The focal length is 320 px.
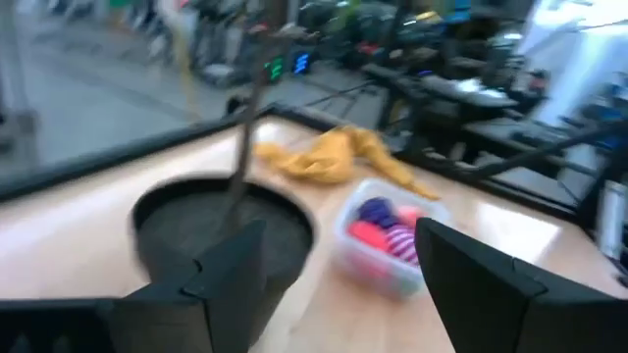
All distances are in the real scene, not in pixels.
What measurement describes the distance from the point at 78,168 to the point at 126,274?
0.18 meters

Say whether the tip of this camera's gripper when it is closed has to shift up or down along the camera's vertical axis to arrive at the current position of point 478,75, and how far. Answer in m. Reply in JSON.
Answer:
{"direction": "up", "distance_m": 0.194}

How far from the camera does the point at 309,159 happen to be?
0.52 metres

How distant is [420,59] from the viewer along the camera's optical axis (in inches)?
22.62

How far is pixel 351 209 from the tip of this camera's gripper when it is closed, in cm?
26.1

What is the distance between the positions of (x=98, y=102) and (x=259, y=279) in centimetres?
282.2

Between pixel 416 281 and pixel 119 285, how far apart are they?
0.26m

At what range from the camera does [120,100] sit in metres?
2.48

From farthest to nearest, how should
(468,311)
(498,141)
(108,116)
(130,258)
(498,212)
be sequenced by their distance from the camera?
(108,116) > (498,141) > (498,212) > (130,258) > (468,311)

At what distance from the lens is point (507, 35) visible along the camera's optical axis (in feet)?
1.83

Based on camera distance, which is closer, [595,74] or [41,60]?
[41,60]

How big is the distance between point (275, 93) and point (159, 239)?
3.23 m

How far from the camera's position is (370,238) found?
0.34 metres

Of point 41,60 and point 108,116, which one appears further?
point 41,60

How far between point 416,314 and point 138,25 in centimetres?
425.6

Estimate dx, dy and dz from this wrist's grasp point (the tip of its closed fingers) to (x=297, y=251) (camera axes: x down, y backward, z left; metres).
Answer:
(0.031, -0.113, 0.023)

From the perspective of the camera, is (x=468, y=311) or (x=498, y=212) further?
(x=498, y=212)

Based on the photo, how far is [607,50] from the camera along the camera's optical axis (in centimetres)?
331.3

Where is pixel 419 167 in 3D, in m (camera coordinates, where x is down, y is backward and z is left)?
(-0.028, -0.706, -0.229)

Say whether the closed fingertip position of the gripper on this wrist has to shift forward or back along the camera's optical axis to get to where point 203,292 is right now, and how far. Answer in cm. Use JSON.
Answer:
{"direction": "back", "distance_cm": 5.0}

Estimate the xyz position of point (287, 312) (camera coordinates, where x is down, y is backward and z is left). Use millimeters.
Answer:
(116, -278, 26)

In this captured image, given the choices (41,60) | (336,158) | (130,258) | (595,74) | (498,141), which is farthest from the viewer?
(595,74)

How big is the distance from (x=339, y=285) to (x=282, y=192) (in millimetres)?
121

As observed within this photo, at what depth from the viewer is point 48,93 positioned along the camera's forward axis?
7.427 feet

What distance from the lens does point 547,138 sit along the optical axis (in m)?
0.92

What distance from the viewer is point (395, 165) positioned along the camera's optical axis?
60.9 centimetres

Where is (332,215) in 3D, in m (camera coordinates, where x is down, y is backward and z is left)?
(0.049, -0.436, -0.021)
